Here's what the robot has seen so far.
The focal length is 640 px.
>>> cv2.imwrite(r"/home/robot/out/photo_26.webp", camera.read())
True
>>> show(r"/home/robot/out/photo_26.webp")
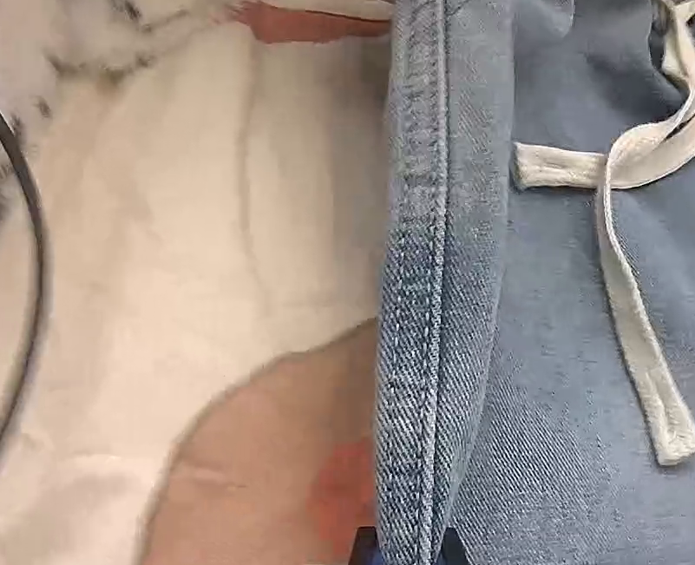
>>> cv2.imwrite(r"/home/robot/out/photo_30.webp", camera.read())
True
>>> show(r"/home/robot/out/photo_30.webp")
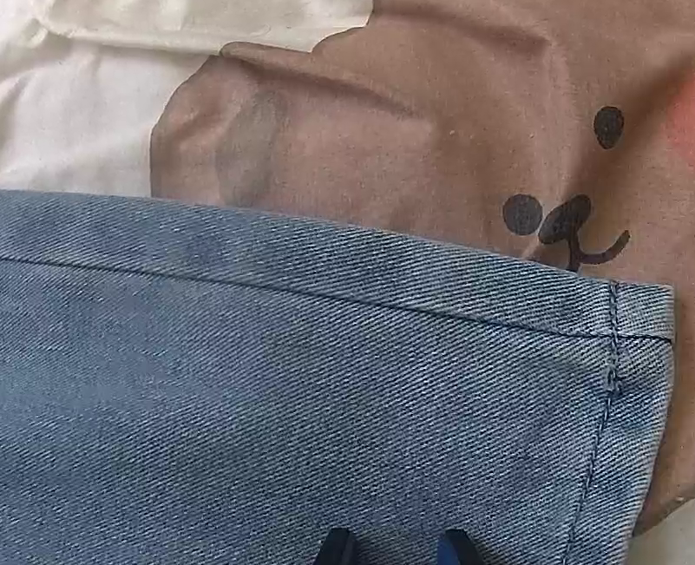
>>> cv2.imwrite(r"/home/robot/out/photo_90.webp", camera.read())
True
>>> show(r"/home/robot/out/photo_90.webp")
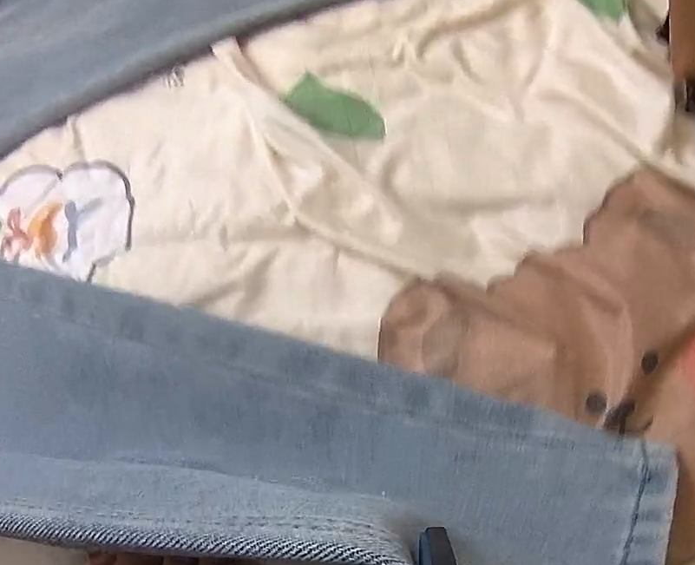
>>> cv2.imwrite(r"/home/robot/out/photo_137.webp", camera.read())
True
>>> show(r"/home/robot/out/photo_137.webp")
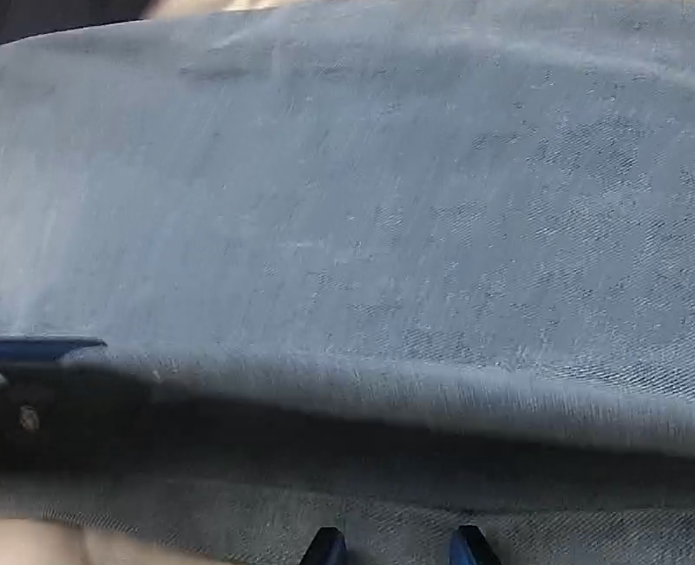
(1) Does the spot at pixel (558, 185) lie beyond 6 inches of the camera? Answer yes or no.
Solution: yes
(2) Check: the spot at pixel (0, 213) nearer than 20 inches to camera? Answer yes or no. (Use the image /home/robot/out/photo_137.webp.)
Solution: yes
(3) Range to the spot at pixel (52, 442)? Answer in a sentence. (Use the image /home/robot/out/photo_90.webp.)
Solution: The spot at pixel (52, 442) has a depth from the camera of 12.3 inches.
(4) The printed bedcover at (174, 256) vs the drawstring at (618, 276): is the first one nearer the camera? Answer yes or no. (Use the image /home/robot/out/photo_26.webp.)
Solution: yes
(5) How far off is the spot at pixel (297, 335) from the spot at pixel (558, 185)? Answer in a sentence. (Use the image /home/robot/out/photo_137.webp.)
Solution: Between the spot at pixel (558, 185) and the spot at pixel (297, 335), the distance is 4.0 inches.
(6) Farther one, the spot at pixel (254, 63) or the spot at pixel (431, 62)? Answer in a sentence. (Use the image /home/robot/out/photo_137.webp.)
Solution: Between the spot at pixel (254, 63) and the spot at pixel (431, 62), the greater distance from the camera belongs to the spot at pixel (254, 63).
